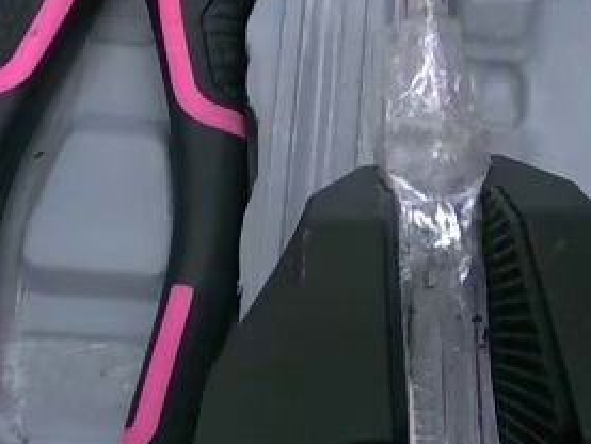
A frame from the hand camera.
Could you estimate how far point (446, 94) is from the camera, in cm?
9.1 cm.
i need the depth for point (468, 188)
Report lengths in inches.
3.5 in.
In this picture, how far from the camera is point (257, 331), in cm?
6.9 cm.
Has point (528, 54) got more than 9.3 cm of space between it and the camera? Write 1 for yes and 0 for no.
1
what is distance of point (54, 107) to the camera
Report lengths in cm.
15.5 cm.
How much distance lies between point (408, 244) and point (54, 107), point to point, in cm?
9.0 cm.
